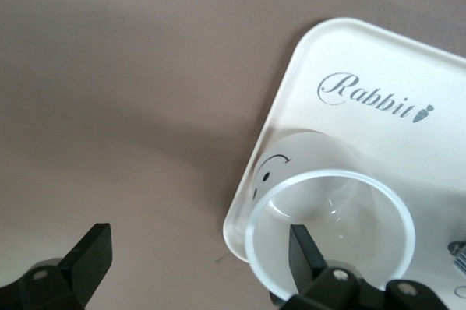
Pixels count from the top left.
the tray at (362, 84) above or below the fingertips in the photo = above
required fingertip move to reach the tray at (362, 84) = right: 0.12 metres, then up: 0.09 metres, then forward: 0.07 metres
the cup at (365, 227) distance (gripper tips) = 0.13 metres
